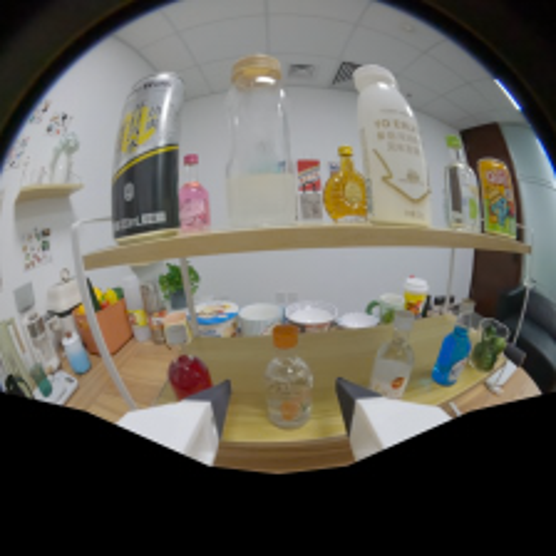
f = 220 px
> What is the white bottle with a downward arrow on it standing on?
the upper wooden shelf
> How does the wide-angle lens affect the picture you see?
It curves and distorts the scene, with dark, rounded edges around the view.
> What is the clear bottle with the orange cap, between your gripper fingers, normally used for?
It is normally used for holding liquid, such as a drink.
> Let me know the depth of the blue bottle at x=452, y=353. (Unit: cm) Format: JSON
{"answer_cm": 16.1}
